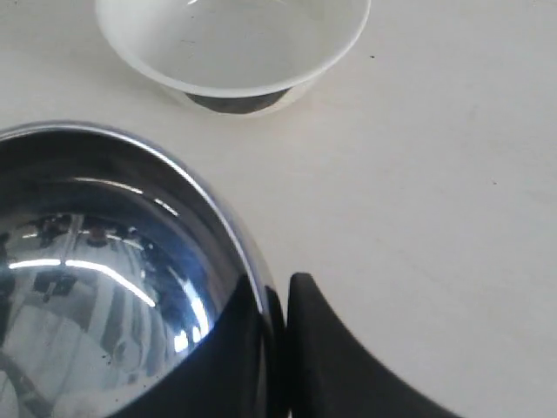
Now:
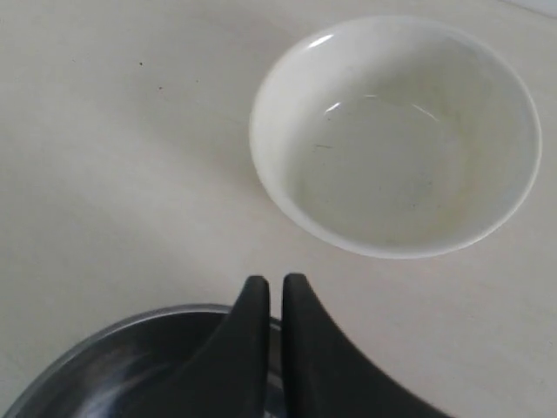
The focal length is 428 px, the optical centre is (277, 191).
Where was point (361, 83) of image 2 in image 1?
out of view
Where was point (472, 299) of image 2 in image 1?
[336, 163]
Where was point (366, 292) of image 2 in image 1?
[239, 168]
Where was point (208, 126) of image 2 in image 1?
[71, 34]
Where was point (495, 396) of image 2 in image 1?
[359, 241]
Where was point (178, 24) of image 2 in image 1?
out of view
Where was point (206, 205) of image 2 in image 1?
[70, 106]
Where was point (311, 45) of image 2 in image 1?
out of view
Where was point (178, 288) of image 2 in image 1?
hidden
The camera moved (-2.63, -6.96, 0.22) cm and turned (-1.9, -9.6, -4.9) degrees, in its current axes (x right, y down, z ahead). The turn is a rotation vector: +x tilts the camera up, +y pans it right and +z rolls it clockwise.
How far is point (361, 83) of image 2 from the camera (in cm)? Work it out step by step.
Match in image 1: out of view, so can't triangulate
Depth: about 25.8 cm
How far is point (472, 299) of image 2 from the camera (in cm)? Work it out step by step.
Match in image 1: (336, 163)
Lens distortion: small
Without the rotation = (336, 163) rotated by (1.9, 9.6, 4.9) degrees = (415, 156)
Shift in y = 156 - 299 = -143 px
Pixels from centre = 156 - 191 = -35 px
Depth = (focal length * move down - pixels from centre * move ahead) / shift = (428 * (-6.96) - (-35) * 0.22) / (-143) = (-2978.88 - (-7.7)) / (-143) = -2971.18 / (-143) = 20.8 cm
